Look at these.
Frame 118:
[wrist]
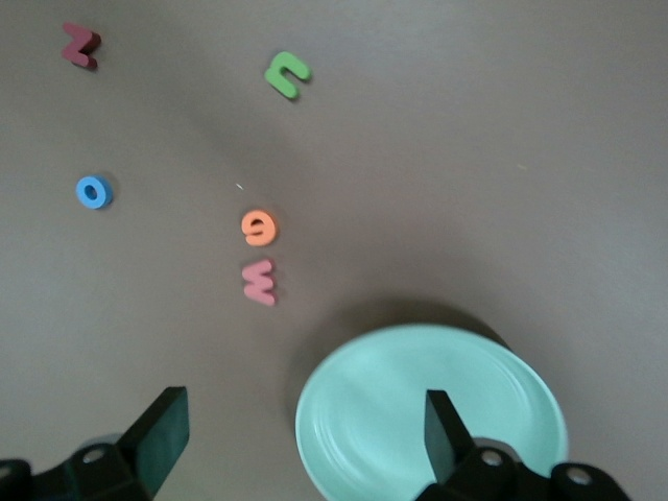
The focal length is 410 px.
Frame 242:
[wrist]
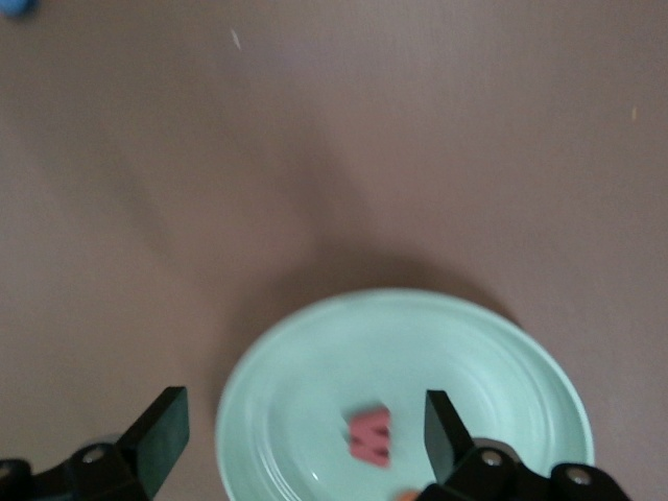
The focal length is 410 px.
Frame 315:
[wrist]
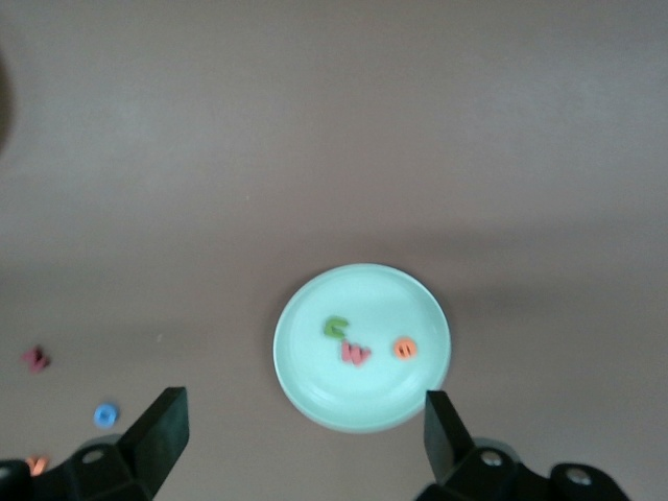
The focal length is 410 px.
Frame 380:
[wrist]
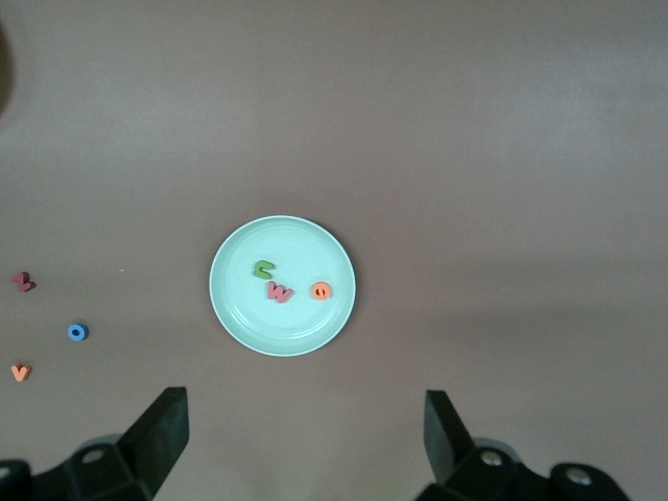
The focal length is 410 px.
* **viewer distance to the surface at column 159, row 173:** 0.55 metres
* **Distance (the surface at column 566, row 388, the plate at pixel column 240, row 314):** 0.49 metres
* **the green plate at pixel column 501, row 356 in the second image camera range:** 0.21 metres
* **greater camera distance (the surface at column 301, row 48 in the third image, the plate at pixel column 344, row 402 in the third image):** the plate at pixel column 344, row 402 in the third image
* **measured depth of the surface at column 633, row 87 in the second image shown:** 0.19 metres
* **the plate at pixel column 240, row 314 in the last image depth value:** 0.57 metres
